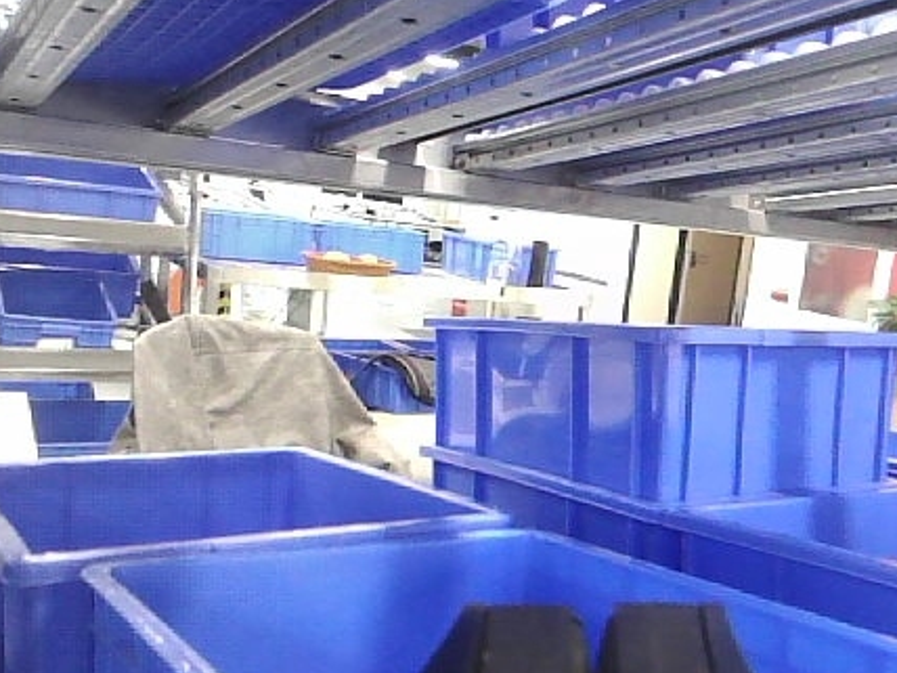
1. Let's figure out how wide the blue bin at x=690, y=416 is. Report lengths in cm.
I'd put it at 14.9 cm.
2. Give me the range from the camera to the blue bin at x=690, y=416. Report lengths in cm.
The depth is 89.1 cm.
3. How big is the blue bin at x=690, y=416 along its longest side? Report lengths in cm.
It measures roughly 47.9 cm.
